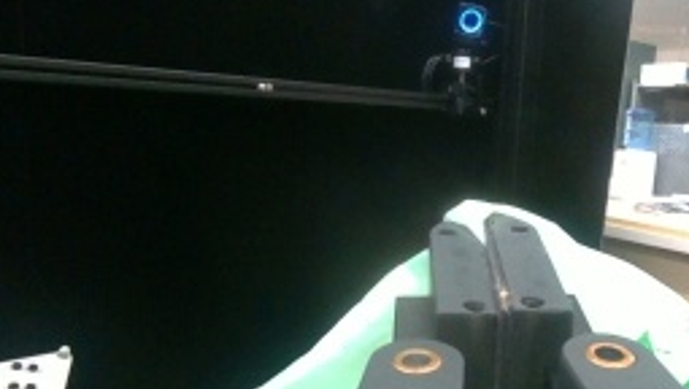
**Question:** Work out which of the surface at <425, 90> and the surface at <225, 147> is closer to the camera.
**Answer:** the surface at <225, 147>

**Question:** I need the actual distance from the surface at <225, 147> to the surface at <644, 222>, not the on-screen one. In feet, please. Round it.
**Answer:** 4 feet

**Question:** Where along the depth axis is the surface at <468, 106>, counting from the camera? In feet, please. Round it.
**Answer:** 5 feet

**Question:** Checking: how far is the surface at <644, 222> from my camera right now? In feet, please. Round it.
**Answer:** 5 feet

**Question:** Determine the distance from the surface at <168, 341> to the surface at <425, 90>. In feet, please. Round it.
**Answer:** 3 feet

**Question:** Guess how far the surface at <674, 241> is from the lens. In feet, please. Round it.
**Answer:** 5 feet

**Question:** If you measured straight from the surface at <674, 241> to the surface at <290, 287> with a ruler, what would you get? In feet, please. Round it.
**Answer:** 4 feet

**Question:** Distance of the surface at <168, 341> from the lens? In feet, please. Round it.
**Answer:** 4 feet

